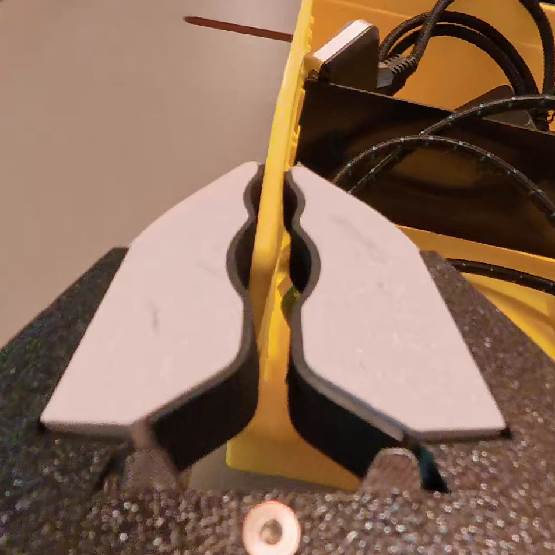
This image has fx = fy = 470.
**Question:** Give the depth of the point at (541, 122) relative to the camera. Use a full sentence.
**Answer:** The distance from the camera to the point at (541, 122) is 27.3 centimeters.

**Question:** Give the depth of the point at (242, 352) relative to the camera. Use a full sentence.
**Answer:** The distance from the camera to the point at (242, 352) is 7.5 centimeters.

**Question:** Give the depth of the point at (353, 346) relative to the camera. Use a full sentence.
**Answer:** The distance from the camera to the point at (353, 346) is 7.6 centimeters.

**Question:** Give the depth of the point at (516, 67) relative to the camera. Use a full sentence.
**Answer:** The distance from the camera to the point at (516, 67) is 29.3 centimeters.

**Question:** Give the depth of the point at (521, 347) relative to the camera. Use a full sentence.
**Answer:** The distance from the camera to the point at (521, 347) is 7.6 centimeters.

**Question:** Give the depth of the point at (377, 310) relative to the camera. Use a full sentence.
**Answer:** The distance from the camera to the point at (377, 310) is 8.2 centimeters.

